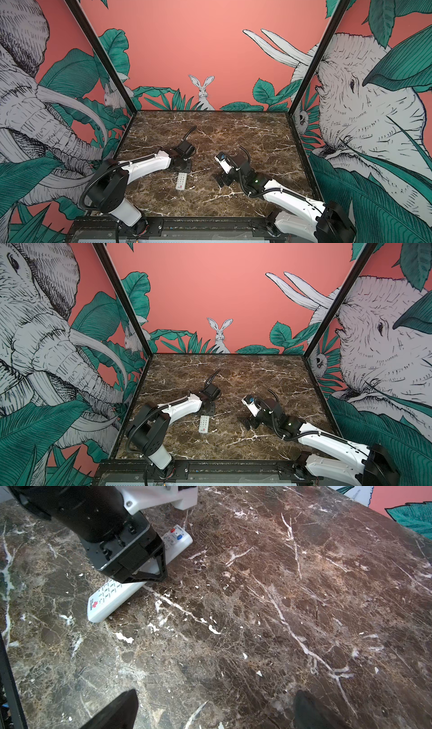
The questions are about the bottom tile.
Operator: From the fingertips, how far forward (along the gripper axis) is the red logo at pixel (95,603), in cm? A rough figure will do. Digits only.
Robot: 16
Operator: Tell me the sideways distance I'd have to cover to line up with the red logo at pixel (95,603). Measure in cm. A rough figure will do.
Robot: 18 to the left
